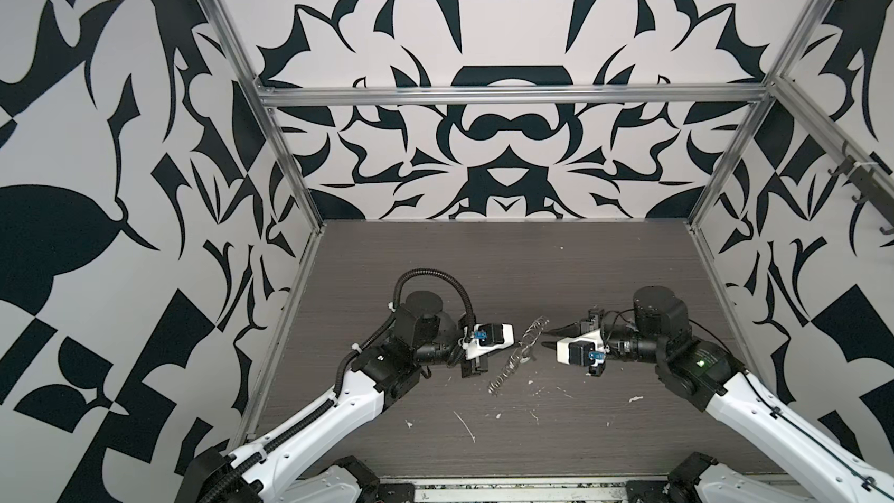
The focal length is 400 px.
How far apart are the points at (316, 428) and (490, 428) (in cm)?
45.9
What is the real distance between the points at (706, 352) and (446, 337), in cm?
38.0
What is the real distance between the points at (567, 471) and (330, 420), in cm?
51.3
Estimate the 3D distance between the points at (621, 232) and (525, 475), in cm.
76.8
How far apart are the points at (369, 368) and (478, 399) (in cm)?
38.1
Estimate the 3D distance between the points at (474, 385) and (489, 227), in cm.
52.2
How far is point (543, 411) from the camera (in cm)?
87.3
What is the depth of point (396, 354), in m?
0.611
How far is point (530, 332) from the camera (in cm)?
72.9
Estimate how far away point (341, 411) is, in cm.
50.4
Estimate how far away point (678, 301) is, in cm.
54.2
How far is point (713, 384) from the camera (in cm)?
51.1
